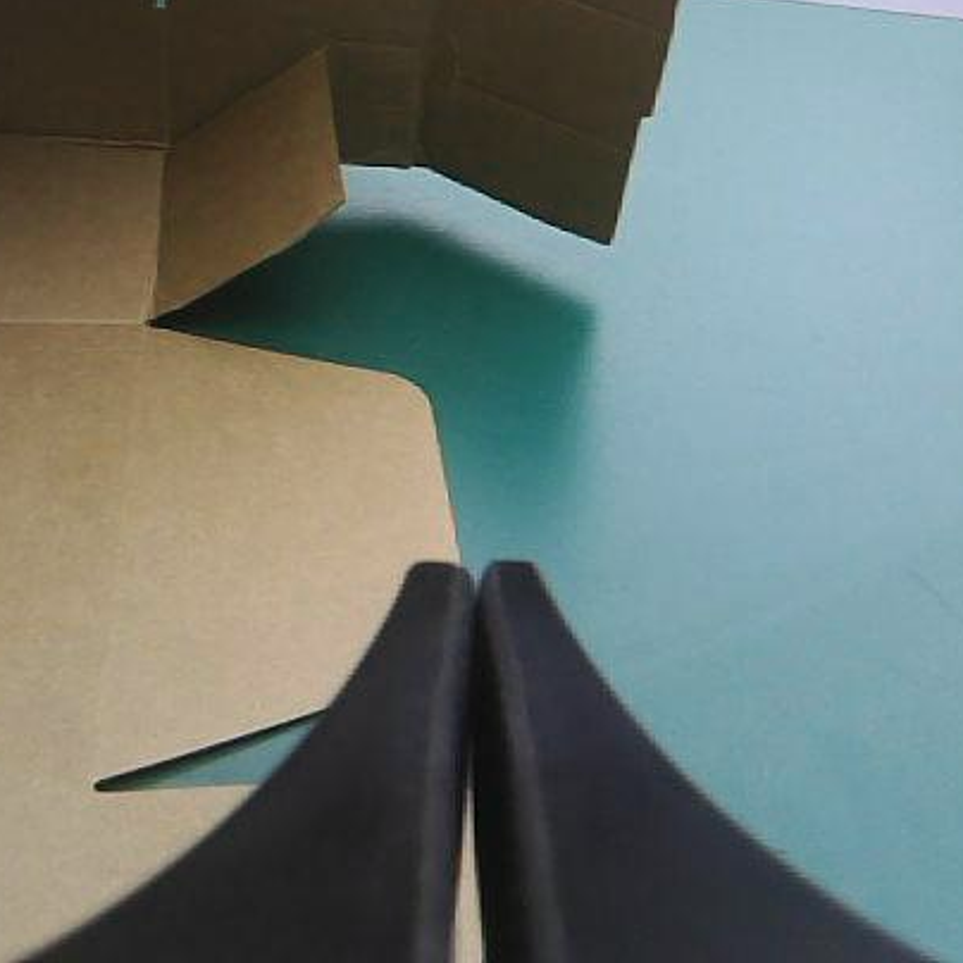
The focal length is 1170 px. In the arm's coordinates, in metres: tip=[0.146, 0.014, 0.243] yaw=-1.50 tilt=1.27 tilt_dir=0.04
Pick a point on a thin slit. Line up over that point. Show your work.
Thin slit: at (213, 752)
Spot straight below the gripper: below the image
Offset right in the image ≈ -0.043 m
Offset up in the image ≈ 0.081 m
Image right, in the arm's axes = (cos(yaw), sin(yaw)) = (cos(-1.50), sin(-1.50)) = (0.071, -0.997)
Image up, in the arm's axes = (-sin(yaw), cos(yaw)) = (0.997, 0.071)
Move = offset right × image right + offset up × image up = -0.043 × (0.071, -0.997) + 0.081 × (0.997, 0.071) = (0.078, 0.049) m
New position = tip + move = (0.146, 0.014) + (0.078, 0.049) = (0.224, 0.063) m
Length of the move = √(0.078² + 0.049²) = 0.092 m
Lined up before moving (within 0.02 m)? 0.092 ≥ 0.02, so no
